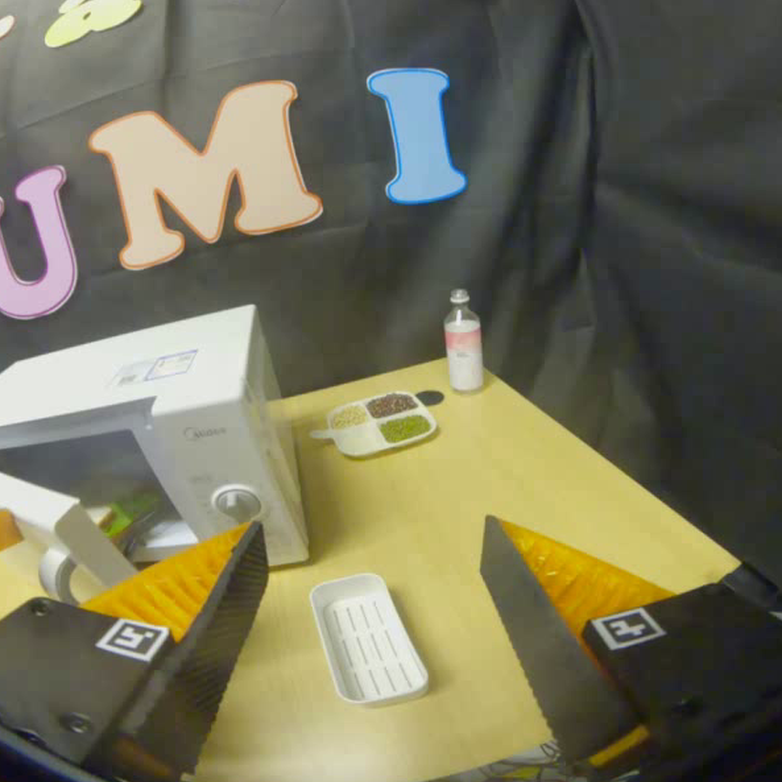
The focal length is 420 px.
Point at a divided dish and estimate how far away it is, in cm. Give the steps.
Pixel: (380, 422)
Opposite edges: (328, 438), (428, 410)
Apparent size = sqrt((428 - 328)^2 + (438 - 410)^2) = 104 px
Actual size: about 16.5 cm
Depth = focal length * actual size / apparent size = 420 * 16.5 / 104 = 66.6 cm
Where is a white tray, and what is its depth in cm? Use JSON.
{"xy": [367, 638], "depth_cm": 28.3}
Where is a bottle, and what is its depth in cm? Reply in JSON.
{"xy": [462, 343], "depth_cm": 66.7}
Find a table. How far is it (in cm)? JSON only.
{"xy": [431, 488], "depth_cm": 49.3}
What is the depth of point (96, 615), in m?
0.061
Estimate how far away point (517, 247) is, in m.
0.795
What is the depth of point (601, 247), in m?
0.798
